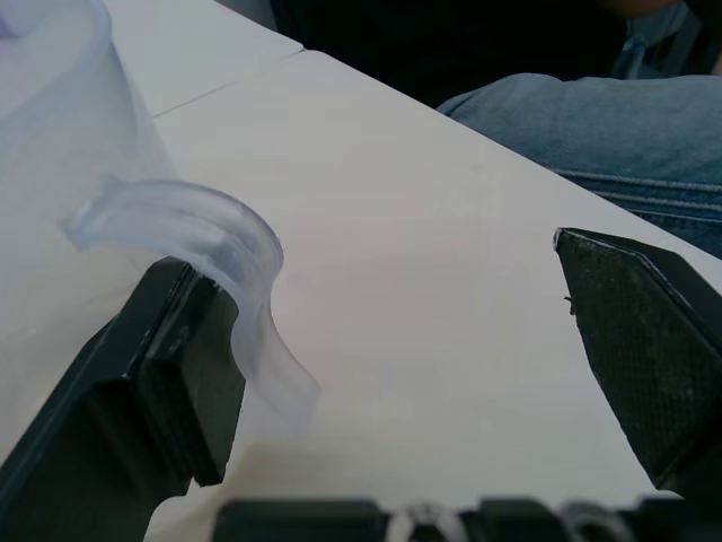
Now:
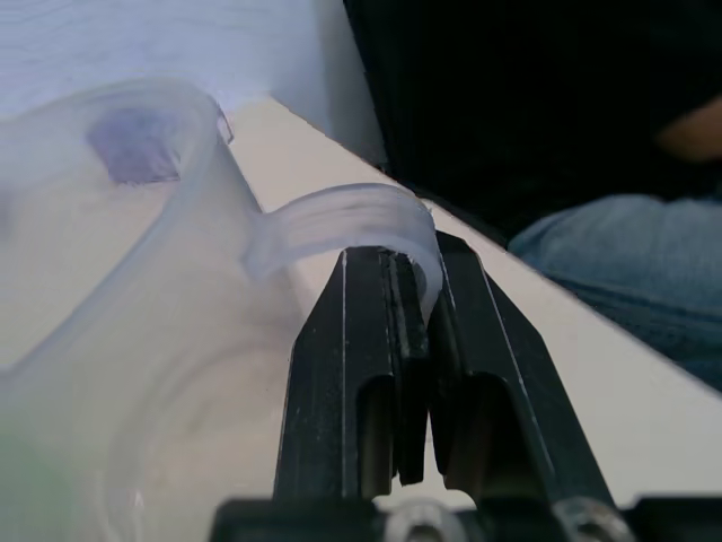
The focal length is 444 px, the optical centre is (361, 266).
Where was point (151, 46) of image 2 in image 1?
out of view
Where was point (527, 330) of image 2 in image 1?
on the gripper
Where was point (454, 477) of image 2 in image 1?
on the gripper
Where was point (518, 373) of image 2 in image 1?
on the gripper
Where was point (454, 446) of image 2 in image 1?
on the gripper
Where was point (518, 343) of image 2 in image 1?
on the gripper
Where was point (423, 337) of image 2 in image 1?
on the gripper
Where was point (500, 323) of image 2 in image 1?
on the gripper
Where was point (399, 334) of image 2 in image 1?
on the gripper
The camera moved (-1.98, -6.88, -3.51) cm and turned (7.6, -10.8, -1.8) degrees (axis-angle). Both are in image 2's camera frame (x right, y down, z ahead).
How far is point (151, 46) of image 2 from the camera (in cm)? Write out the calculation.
Match in image 1: out of view, so can't triangulate
Depth by eye ≈ 58.4 cm
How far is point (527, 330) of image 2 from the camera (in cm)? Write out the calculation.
Match in image 1: it moves with the camera, so can't triangulate
Depth by eye ≈ 6.3 cm
